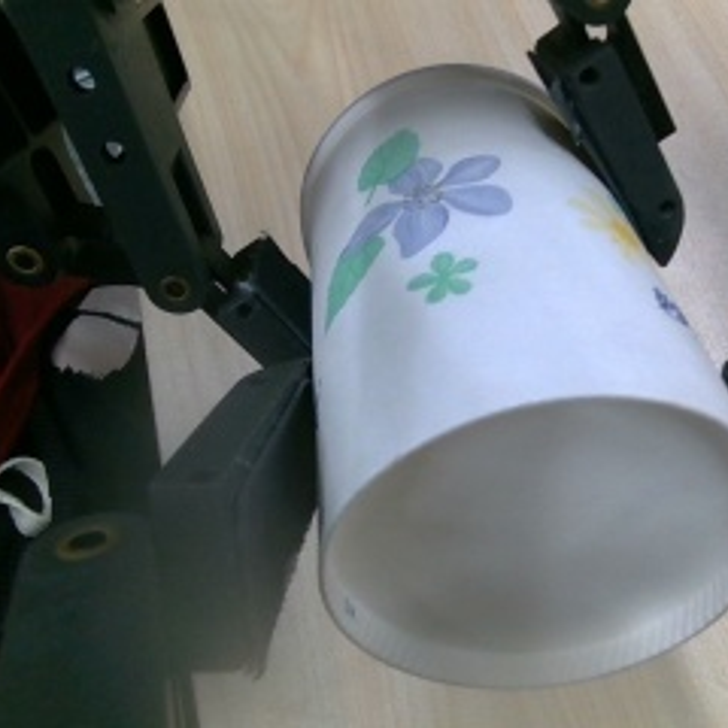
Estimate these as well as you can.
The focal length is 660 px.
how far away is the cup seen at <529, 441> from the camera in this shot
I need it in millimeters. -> 66 mm.
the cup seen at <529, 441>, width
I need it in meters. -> 0.043 m.
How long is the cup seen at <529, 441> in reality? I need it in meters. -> 0.093 m.
